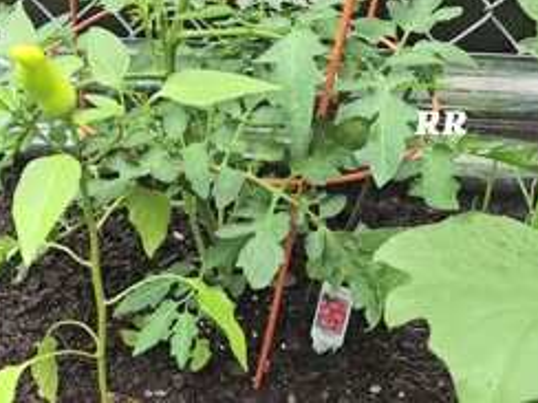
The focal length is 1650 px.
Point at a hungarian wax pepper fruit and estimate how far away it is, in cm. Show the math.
Pixel: (42, 82)
Endpoints: (14, 47), (69, 113)
Span in the image = √((69 - 14)² + (113 - 47)²) = 86 px
Real span ≈ 6.2 cm
Depth = focal length × real span / span in the image = 1650 × 6.2 / 86 = 119.0 cm
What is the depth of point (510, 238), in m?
1.16
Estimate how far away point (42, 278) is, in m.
1.73
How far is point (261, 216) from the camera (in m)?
1.42
